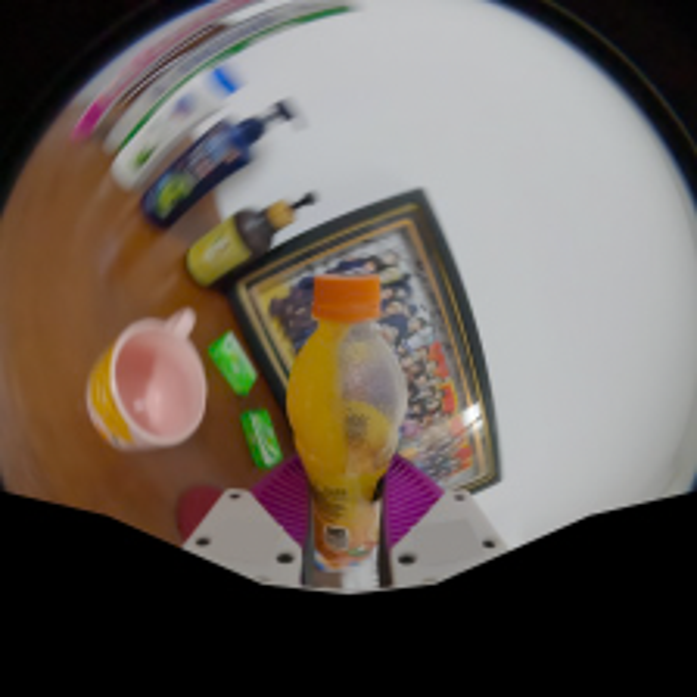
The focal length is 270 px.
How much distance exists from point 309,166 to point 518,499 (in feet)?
3.149

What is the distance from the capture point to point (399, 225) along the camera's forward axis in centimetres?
37.8

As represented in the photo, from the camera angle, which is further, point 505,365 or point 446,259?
point 505,365

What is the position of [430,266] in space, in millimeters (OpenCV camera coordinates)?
(124, -124, 392)

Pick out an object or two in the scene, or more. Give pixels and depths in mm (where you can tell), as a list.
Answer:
- orange bottle [346, 399]
- pink cup [144, 387]: 212 mm
- worktop [94, 266]

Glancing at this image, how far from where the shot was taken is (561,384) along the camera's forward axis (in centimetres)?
46.7

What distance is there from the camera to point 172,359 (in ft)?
0.678

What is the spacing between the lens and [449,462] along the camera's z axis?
0.505 meters

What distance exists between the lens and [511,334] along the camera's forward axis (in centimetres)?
45.6

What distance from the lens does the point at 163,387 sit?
0.215m

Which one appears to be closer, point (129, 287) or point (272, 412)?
point (129, 287)

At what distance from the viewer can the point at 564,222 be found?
36.9 centimetres

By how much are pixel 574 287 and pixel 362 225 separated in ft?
1.480

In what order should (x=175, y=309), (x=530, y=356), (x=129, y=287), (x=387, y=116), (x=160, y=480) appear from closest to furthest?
1. (x=160, y=480)
2. (x=129, y=287)
3. (x=175, y=309)
4. (x=387, y=116)
5. (x=530, y=356)

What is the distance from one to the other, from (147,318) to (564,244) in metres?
0.705

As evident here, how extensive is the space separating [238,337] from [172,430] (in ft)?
0.800

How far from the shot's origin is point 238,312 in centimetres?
41.2

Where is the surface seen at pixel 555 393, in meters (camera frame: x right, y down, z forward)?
(0.464, 0.105, 0.475)
